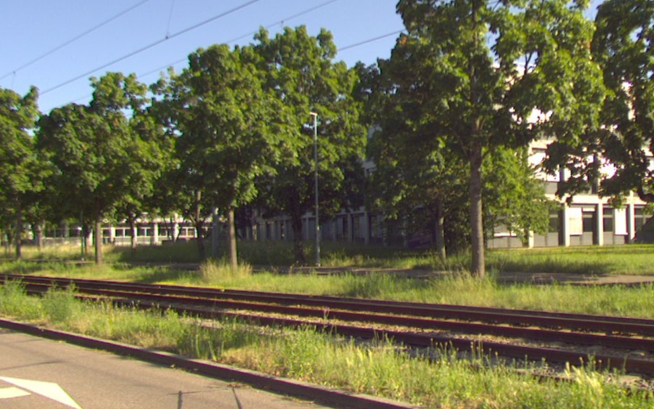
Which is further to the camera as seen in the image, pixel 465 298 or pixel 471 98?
pixel 471 98

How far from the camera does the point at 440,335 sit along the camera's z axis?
11.0 meters

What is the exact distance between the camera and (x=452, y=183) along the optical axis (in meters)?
32.0

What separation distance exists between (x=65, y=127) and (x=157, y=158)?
14.0 ft

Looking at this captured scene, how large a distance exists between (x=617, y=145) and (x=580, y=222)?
25323 millimetres

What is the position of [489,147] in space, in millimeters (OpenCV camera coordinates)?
(4354, -1483, 17515)

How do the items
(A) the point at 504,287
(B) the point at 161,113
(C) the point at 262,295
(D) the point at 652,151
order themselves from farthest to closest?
(B) the point at 161,113 > (D) the point at 652,151 > (C) the point at 262,295 > (A) the point at 504,287

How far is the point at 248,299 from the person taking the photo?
756 inches

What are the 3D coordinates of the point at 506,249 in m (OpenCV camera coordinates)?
(12.84, 3.13, 46.79)

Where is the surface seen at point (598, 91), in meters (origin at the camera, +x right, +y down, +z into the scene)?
(6.78, -2.74, 16.23)

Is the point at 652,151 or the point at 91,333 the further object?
the point at 652,151

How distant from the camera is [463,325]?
38.2 ft

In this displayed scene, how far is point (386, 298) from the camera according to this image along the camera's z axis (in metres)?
16.7

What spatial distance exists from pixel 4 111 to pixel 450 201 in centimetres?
2679

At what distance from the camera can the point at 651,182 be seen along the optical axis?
29529 millimetres

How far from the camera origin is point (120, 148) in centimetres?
3284

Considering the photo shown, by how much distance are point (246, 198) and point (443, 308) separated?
11675mm

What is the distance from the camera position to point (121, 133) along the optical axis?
33.5 meters

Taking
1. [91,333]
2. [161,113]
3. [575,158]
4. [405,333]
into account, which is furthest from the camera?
[161,113]

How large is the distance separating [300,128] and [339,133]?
908 inches

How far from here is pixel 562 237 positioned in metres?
49.2

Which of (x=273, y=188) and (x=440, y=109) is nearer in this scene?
(x=440, y=109)

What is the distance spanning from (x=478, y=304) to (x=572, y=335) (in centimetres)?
453
